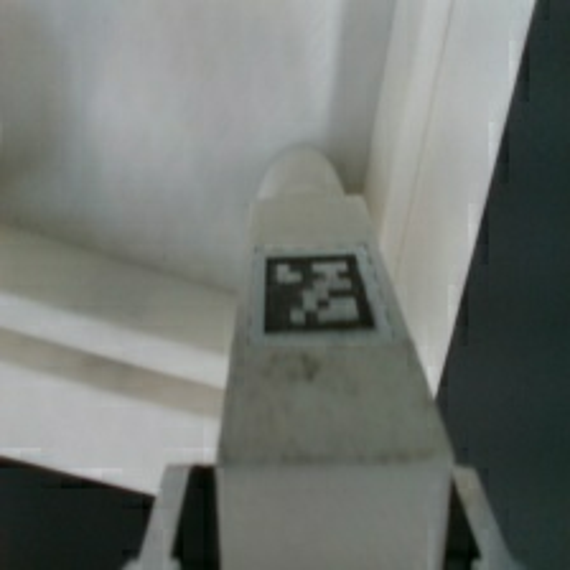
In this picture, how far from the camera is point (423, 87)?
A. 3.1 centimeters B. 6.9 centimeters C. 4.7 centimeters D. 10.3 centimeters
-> D
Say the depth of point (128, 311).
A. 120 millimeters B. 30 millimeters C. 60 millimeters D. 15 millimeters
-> A
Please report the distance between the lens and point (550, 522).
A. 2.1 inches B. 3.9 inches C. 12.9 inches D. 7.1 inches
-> D
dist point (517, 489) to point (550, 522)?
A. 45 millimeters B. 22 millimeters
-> B
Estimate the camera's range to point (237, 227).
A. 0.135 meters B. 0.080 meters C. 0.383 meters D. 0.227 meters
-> A
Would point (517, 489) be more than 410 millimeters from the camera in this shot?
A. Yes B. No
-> B
